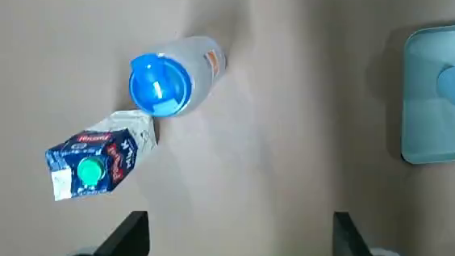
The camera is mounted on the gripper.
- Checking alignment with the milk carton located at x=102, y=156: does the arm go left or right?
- left
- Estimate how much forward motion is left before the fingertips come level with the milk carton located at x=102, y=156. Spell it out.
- twenty-five centimetres
